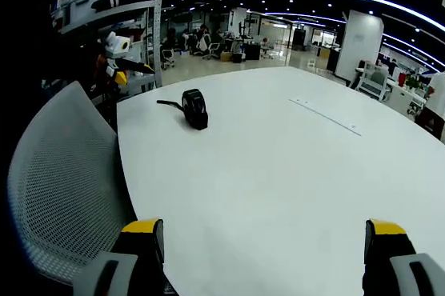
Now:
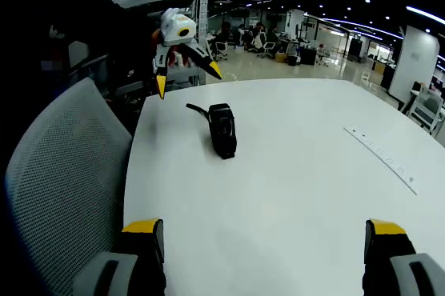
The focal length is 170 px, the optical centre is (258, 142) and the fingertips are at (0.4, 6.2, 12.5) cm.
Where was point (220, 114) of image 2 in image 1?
[193, 95]
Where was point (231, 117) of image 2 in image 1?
[202, 97]
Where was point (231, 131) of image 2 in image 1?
[203, 108]
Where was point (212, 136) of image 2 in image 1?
[187, 116]
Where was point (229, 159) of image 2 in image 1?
[204, 131]
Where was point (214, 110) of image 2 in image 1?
[187, 93]
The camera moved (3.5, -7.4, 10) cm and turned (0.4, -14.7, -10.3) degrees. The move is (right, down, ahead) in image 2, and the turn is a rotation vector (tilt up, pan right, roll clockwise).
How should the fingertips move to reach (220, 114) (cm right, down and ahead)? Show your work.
In image 1: (193, 95)
Lens distortion: too large to triangulate
Estimated depth ≈ 30.5 cm
Right of the camera ≈ -7.1 cm
Down from the camera ≈ -5.3 cm
Offset = (right, down, depth) − fingertips = (-7.1, -5.3, 30.5) − (0.4, 6.2, 12.5) = (-7.5, -11.5, 18.0) cm
If I closed now, would that point be between the fingertips? no
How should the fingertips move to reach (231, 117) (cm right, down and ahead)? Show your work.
In image 1: (202, 97)
Lens distortion: too large to triangulate
Estimated depth ≈ 30.8 cm
Right of the camera ≈ -5.0 cm
Down from the camera ≈ -4.7 cm
Offset = (right, down, depth) − fingertips = (-5.0, -4.7, 30.8) − (0.4, 6.2, 12.5) = (-5.4, -10.9, 18.3) cm
If I closed now, would that point be between the fingertips? no
